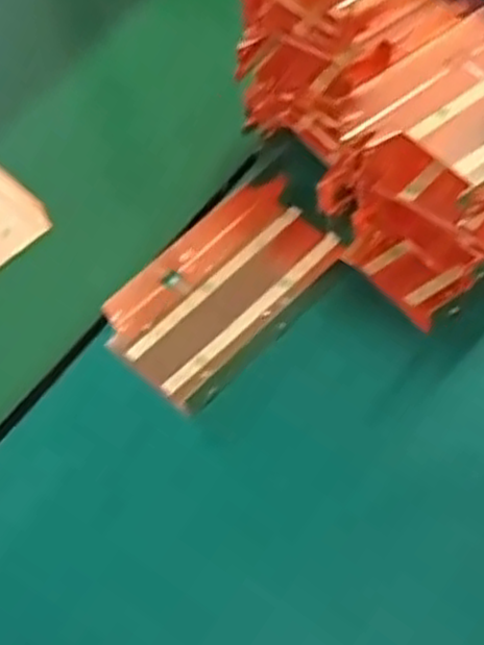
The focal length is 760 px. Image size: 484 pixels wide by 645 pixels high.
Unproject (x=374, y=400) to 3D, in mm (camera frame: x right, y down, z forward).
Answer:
(77, 47, 446)

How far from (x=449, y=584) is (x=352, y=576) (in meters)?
0.054

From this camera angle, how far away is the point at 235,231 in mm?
494

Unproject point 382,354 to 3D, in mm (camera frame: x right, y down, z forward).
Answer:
(81, 21, 449)

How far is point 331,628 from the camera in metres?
0.407

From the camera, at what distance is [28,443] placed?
0.531m

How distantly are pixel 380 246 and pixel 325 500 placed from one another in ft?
0.523

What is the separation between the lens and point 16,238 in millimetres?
513

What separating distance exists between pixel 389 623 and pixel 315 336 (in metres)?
0.169

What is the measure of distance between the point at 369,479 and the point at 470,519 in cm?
6.0

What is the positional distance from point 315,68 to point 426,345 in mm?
165

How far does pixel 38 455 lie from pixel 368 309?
25.3 centimetres

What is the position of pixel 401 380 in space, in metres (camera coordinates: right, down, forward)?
(0.092, 0.036, 0.447)

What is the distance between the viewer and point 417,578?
0.419 metres

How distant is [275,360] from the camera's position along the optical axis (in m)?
0.448

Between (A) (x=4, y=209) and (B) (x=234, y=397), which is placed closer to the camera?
(B) (x=234, y=397)

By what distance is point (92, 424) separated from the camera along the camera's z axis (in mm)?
548

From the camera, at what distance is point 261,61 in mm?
456

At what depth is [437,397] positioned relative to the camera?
17.45 inches

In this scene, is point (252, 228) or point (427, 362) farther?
point (252, 228)
